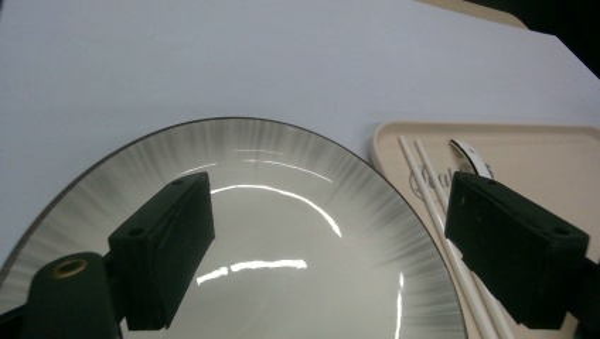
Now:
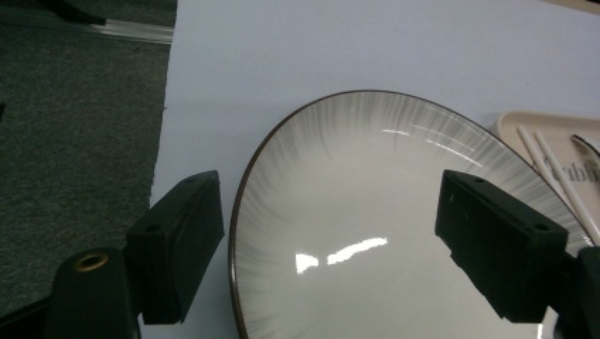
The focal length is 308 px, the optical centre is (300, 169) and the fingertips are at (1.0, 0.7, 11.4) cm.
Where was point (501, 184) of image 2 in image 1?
[368, 204]
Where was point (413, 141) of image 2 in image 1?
[276, 168]
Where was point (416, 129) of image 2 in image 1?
[278, 155]
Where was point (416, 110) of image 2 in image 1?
[275, 135]
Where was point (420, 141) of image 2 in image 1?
[284, 167]
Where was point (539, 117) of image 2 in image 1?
[418, 126]
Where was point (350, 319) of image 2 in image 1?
out of view
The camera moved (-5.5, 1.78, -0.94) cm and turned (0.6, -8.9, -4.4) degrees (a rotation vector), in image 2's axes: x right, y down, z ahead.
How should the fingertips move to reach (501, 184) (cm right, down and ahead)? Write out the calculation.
Same point in image 1: (368, 204)
Lens distortion: small
Without the rotation = (368, 204) rotated by (-0.6, 8.9, 4.4) degrees = (417, 216)
Shift in x = 417 - 501 = -84 px
Pixels from centre = 417 - 300 = 117 px
Depth = (focal length * move right - pixels from centre * move ahead) / shift = (308 * (-5.5) - 117 * (-0.94)) / (-84) = (-1694 - (-109.98)) / (-84) = -1584.02 / (-84) = 18.9 cm
Right of the camera = (x - centre x) * depth / focal length = (501 - 300) * 18.9 / 308 = 12.3 cm
Down from the camera = (y - centre y) * depth / focal length = (184 - 169) * 18.9 / 308 = 0.9 cm
From the fingertips = (right, down, depth) - fingertips = (12.3, 0.9, 18.9) - (1.0, 0.7, 11.4) = (11.3, 0.2, 7.5) cm
Between the fingers? no
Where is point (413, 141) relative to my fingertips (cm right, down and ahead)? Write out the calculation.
Same point in image 1: (276, 168)
Lens distortion: small
Without the rotation = (276, 168) rotated by (-0.6, 8.9, 4.4) degrees = (324, 171)
Shift in x = 324 - 413 = -89 px
Pixels from centre = 324 - 300 = 24 px
Depth = (focal length * move right - pixels from centre * move ahead) / shift = (308 * (-5.5) - 24 * (-0.94)) / (-89) = (-1694 - (-22.56)) / (-89) = -1671.44 / (-89) = 18.8 cm
Right of the camera = (x - centre x) * depth / focal length = (413 - 300) * 18.8 / 308 = 6.9 cm
Down from the camera = (y - centre y) * depth / focal length = (141 - 169) * 18.8 / 308 = -1.7 cm
From the fingertips = (right, down, depth) - fingertips = (6.9, -1.7, 18.8) - (1.0, 0.7, 11.4) = (5.9, -2.4, 7.4) cm
Between the fingers? no
